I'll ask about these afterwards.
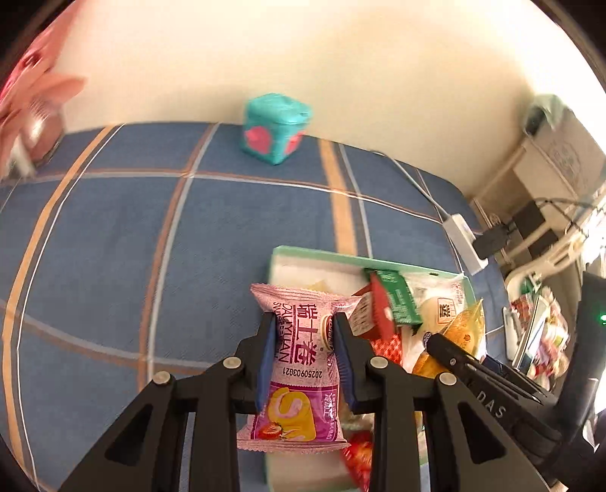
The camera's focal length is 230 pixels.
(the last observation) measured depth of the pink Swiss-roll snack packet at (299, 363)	4.0 inches
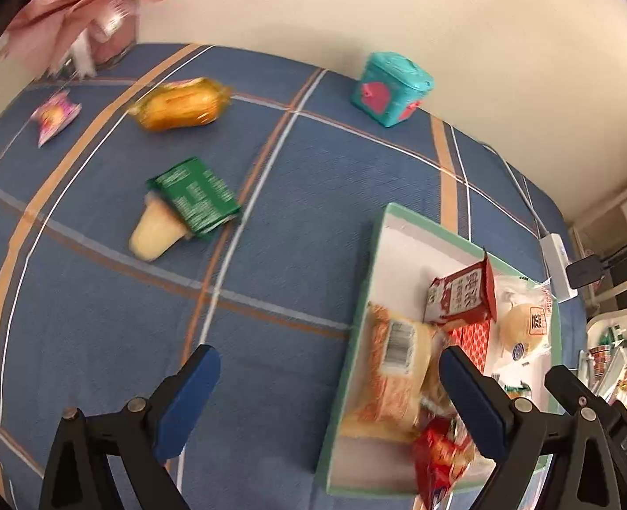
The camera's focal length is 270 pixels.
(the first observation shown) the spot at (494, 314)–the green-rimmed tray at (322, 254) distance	14.3 inches
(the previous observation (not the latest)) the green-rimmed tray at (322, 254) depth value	9.0 inches
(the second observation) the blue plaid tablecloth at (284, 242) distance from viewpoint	8.5 inches
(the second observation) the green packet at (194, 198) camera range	7.3 inches
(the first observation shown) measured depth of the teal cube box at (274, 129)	10.5 inches
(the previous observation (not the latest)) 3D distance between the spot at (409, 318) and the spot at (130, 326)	10.6 inches
